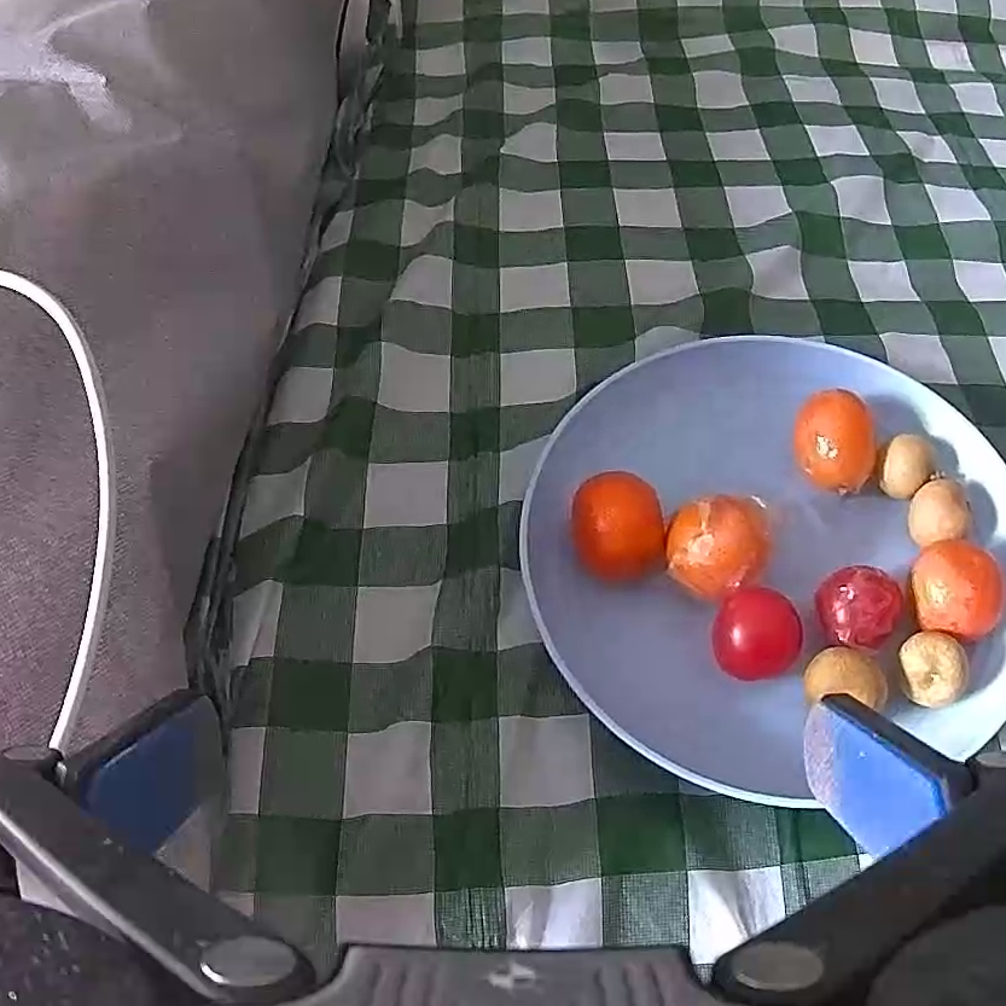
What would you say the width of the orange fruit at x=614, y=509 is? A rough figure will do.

Something like 32 mm.

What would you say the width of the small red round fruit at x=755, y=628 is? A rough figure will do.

Something like 31 mm.

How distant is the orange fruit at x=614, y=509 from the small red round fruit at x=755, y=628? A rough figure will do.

Roughly 63 mm.

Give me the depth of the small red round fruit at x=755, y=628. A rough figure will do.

Depth: 284 mm.

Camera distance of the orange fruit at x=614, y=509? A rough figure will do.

Its depth is about 304 mm.

